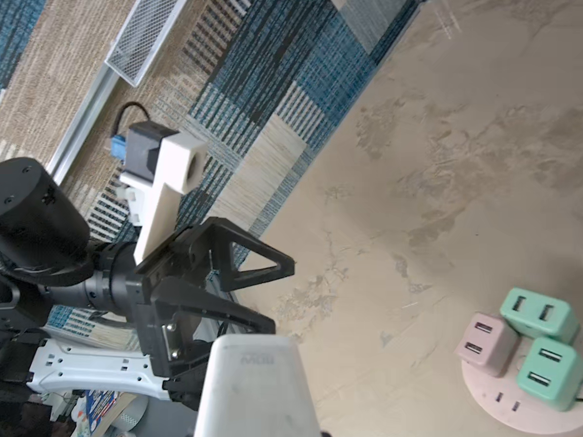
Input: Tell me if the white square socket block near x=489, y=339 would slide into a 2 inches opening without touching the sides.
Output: yes
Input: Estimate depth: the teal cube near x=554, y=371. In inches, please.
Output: ~9.1 inches
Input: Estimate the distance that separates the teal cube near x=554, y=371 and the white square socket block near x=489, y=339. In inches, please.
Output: ~1.7 inches
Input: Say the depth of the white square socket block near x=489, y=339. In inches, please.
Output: ~10.5 inches
